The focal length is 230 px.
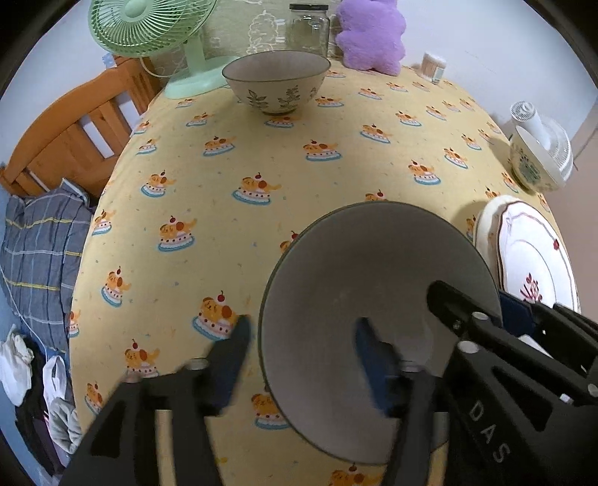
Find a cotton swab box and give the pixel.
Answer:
(433, 67)

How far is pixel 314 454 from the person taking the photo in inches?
4.75

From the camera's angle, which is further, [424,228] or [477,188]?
[477,188]

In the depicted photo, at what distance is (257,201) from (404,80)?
16.54 inches

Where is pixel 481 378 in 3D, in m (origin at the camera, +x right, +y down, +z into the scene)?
(0.048, 0.031, 0.041)

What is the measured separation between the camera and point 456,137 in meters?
0.254

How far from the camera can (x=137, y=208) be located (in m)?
0.194

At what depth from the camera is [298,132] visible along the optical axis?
0.767 feet

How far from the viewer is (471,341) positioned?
0.065 metres

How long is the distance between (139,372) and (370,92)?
45.8 centimetres

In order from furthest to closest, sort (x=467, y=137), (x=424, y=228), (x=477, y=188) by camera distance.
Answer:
(x=467, y=137) → (x=477, y=188) → (x=424, y=228)

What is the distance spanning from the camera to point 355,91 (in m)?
0.282

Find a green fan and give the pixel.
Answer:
(149, 26)

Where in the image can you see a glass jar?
[308, 27]

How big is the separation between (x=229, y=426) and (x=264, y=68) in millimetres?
387

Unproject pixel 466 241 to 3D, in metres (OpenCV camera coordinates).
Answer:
(0.091, -0.011, 0.103)

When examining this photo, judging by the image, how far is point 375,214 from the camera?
0.112 metres

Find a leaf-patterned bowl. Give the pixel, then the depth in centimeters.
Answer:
(276,84), 17.6 centimeters

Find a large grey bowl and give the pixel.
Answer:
[373,280]

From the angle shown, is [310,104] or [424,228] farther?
[310,104]

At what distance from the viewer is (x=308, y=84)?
0.188 m

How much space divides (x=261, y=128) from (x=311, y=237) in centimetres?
20.5

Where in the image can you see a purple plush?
(369, 33)
